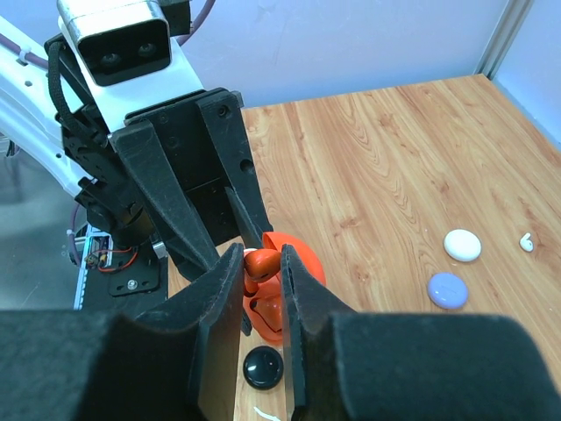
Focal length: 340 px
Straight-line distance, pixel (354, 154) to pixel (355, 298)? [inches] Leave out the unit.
10.9
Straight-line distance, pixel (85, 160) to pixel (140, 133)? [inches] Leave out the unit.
7.4
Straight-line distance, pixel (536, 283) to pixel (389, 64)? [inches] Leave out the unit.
20.1
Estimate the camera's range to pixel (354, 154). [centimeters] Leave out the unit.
62.9
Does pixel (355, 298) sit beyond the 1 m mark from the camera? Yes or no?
No.
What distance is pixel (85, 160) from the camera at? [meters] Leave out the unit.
0.323
